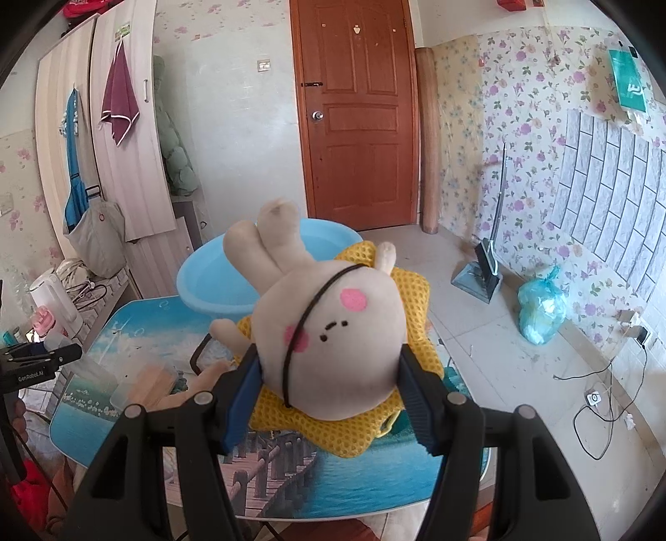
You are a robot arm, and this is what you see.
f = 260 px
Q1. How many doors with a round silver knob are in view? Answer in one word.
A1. One

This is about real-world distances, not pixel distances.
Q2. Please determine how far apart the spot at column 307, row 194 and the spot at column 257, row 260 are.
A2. Roughly 1.676 m in a straight line.

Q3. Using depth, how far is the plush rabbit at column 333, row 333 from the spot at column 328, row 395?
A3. It's about 0.026 m.

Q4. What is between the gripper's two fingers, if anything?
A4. A plush rabbit

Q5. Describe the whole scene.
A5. A plush rabbit and a yellow textured cloth are over a table printed with a seaside picture, with a blue basin behind them. The room has a pale tiled floor, a reddish-brown door, a light wardrobe with bags and cloth hanging on it, and floral wallpaper. A dustpan and a tied plastic bag sit on the floor to the right.

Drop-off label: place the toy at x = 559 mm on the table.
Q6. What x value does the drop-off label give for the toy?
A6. 559 mm

